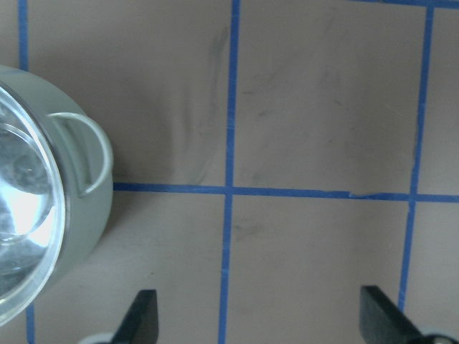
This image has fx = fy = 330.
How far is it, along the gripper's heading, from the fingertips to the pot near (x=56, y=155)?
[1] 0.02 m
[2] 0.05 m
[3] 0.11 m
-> 3
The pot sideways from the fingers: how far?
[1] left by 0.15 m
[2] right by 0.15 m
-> 1
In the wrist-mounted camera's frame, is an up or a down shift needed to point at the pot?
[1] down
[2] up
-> 2
